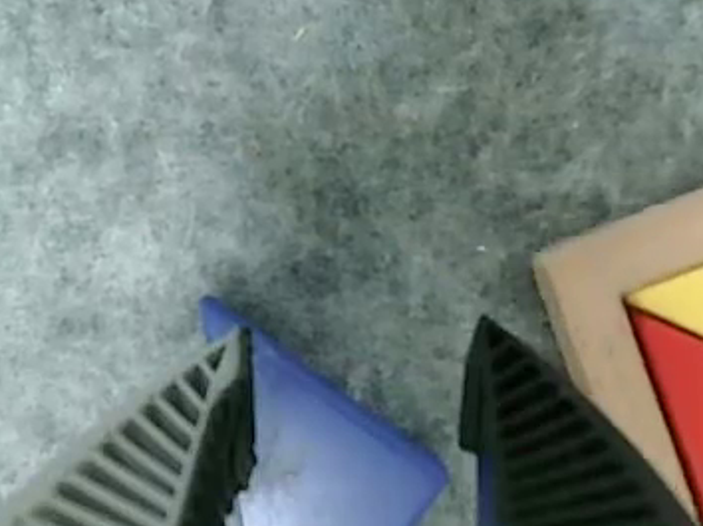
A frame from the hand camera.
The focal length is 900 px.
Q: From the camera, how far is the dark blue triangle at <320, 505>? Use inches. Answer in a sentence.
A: Seen from the camera, the dark blue triangle at <320, 505> lies at a depth of 5.3 in.
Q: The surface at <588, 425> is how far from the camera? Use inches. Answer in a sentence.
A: The range from the camera to the surface at <588, 425> is 4.1 in.
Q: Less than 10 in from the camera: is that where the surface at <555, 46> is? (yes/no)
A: yes
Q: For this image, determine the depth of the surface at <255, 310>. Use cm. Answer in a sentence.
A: Measured from the camera, the surface at <255, 310> is 15.2 cm away.
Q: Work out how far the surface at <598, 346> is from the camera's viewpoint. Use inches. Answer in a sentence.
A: Relative to the camera, the surface at <598, 346> sits at a depth of 5.6 in.
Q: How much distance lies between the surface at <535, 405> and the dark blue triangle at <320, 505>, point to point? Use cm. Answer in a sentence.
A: The distance separating the surface at <535, 405> and the dark blue triangle at <320, 505> is roughly 4.1 cm.
